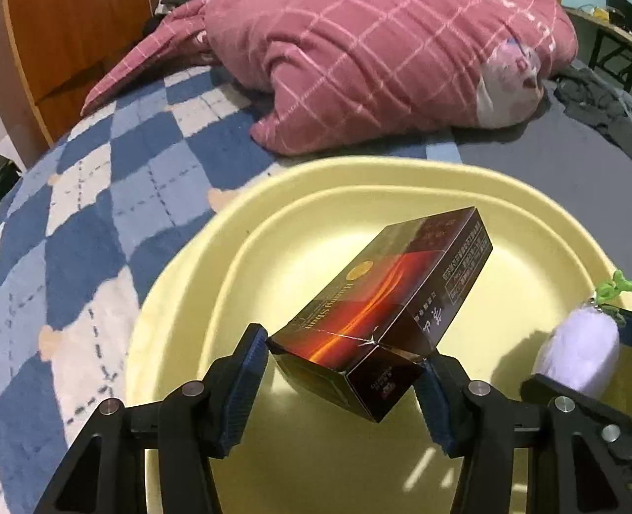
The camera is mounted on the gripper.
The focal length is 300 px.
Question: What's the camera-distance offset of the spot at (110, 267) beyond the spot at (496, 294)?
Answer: 1.3 inches.

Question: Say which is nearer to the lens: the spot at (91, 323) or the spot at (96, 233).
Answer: The spot at (91, 323).

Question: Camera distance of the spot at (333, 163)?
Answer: 7.6 inches.

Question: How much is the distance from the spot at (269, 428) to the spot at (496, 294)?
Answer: 6.0 inches.

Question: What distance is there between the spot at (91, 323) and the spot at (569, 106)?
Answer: 29.8 inches.

